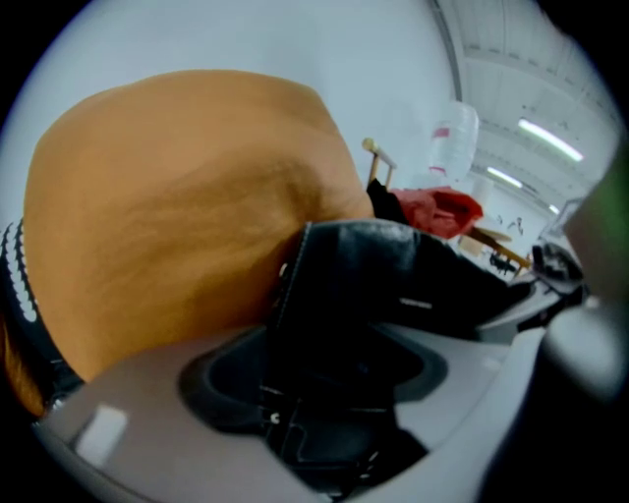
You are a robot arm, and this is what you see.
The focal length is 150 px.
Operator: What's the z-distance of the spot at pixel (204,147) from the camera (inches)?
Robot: 3.5 in
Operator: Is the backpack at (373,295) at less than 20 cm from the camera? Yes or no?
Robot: Yes
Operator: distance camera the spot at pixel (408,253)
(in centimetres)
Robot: 10.9 cm
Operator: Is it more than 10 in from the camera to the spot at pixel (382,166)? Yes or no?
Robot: Yes
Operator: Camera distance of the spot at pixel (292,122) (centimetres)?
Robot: 15.3 cm
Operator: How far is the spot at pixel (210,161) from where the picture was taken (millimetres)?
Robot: 92 mm
